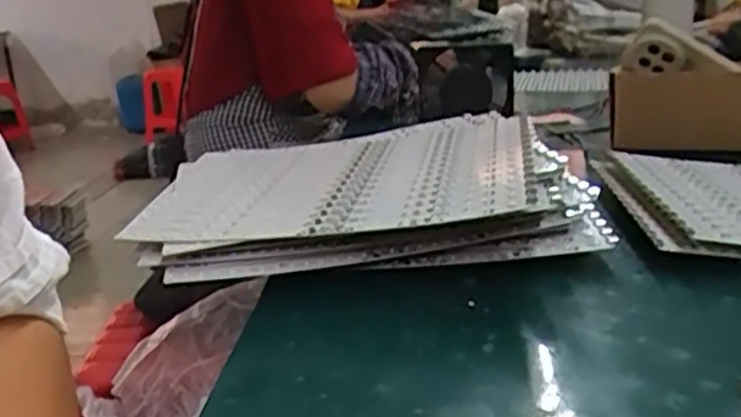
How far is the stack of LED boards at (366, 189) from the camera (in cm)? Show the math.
Edge pixels: (123, 230), (600, 192)
Real size ≈ 39.5 cm
Size in pixels = sqrt((600 - 123)^2 + (230 - 192)^2) = 479 px
Focal length ≈ 750 px
Distance from the camera = focal length * real size / size in pixels = 750 * 39.5 / 479 = 61.8 cm
